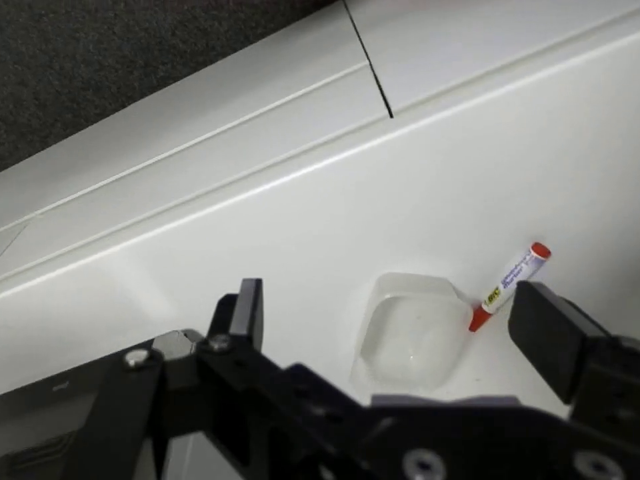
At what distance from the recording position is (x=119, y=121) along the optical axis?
1.10 m

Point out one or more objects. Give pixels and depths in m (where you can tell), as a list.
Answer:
- red marker (508,285)
- worktop (275,233): 0.504 m
- clear bowl (409,339)

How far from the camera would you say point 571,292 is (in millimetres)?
569

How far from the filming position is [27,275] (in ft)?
1.82

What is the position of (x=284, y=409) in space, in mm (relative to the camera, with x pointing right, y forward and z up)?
(-7, 89, -31)

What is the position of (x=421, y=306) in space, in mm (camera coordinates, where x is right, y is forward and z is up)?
(118, 575, -77)

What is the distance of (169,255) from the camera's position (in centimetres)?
51.5

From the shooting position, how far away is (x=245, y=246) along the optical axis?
0.51 meters

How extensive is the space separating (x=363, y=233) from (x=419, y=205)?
6.3 cm

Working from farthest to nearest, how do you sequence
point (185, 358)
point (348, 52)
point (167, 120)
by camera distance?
point (167, 120), point (348, 52), point (185, 358)

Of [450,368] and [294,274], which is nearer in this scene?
[294,274]

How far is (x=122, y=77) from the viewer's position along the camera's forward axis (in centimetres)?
130.5

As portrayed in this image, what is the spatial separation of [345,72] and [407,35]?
4.13 inches

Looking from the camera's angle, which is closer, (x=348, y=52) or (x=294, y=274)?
(x=294, y=274)

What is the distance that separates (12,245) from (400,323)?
558 mm

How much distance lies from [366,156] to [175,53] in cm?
100.7

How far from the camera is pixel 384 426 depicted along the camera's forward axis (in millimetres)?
86

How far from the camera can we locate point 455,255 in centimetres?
52.9
